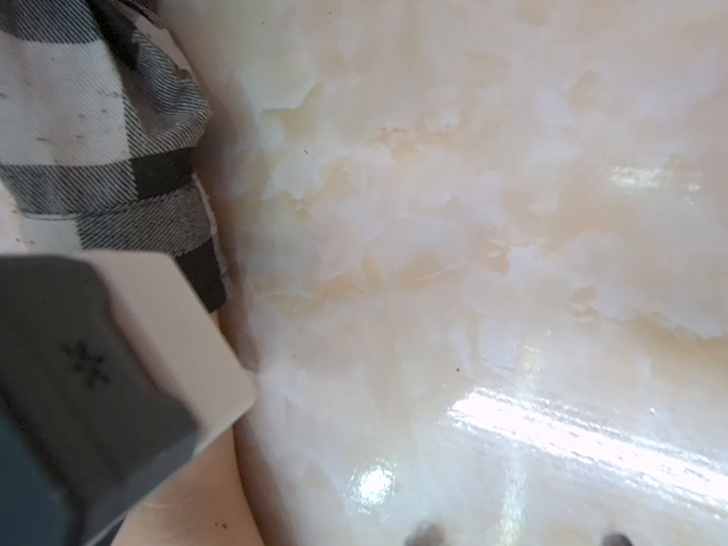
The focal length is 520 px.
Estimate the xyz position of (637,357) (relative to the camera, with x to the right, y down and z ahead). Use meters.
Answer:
(0.073, 0.021, 0.125)

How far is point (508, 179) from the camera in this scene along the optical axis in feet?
0.465

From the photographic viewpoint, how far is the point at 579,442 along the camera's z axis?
13.8cm

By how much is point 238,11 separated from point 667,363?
17.5cm

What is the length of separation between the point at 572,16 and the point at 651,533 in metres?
0.133

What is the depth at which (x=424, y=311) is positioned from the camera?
0.165m

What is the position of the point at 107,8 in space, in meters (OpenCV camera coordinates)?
(-0.073, -0.074, 0.184)

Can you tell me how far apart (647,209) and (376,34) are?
9.5 centimetres

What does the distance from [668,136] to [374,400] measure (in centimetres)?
12.2

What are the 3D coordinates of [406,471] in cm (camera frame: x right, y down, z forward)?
(1.5, 6.4, 17.9)

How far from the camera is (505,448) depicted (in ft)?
0.504

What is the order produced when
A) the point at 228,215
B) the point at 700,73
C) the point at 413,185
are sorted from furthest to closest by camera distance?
the point at 228,215
the point at 413,185
the point at 700,73

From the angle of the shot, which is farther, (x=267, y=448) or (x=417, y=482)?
(x=267, y=448)

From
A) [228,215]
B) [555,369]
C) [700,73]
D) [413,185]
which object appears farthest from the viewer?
[228,215]

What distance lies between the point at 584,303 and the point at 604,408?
29mm

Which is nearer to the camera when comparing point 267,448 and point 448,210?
point 448,210

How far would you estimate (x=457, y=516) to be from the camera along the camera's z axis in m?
0.168

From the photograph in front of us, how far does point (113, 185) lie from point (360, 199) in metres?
0.075

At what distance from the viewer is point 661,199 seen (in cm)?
11.7

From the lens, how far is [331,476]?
0.200 m

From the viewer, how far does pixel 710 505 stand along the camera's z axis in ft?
0.385

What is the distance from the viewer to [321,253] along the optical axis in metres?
0.188

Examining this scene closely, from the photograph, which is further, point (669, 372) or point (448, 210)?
point (448, 210)
